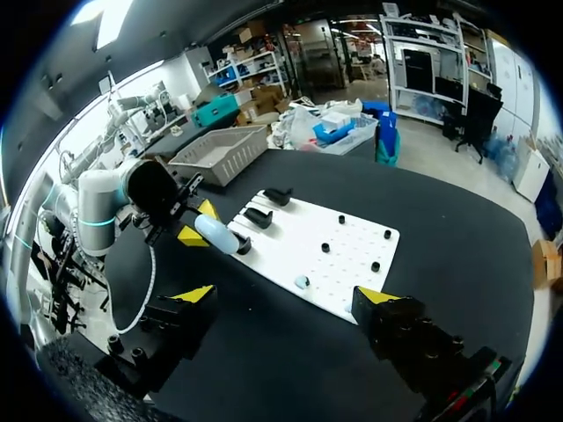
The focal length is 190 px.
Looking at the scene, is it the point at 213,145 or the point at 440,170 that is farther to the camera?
the point at 440,170

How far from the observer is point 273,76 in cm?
275.8

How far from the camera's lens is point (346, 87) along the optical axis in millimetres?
3790

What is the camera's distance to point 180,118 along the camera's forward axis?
9.269 feet

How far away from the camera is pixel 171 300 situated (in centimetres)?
7.5

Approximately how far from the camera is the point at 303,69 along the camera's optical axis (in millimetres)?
2727

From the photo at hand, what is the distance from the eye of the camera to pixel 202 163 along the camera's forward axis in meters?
0.66

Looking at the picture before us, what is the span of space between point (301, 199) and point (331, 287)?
0.20 metres

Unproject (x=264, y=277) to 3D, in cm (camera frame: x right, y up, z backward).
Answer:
(-3.3, -8.8, -27.9)

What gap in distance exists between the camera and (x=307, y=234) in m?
0.30

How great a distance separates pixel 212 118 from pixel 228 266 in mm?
1318

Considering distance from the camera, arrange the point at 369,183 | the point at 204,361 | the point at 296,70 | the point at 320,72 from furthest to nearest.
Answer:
the point at 320,72, the point at 296,70, the point at 369,183, the point at 204,361

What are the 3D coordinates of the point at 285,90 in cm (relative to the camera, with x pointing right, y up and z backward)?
(0.2, 243.3, -286.2)

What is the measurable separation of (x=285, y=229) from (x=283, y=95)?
3304 mm

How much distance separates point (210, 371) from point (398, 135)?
1548 mm

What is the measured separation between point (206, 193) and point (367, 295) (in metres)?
0.50

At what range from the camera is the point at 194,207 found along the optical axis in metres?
0.22

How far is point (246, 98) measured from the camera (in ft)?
8.46

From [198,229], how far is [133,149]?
3280mm

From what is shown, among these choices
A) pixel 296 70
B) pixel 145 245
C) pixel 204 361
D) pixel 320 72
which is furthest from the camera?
pixel 320 72

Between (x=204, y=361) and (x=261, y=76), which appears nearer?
(x=204, y=361)

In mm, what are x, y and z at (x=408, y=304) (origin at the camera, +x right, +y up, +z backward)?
(59, -40, -68)

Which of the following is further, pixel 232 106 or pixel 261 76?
pixel 261 76
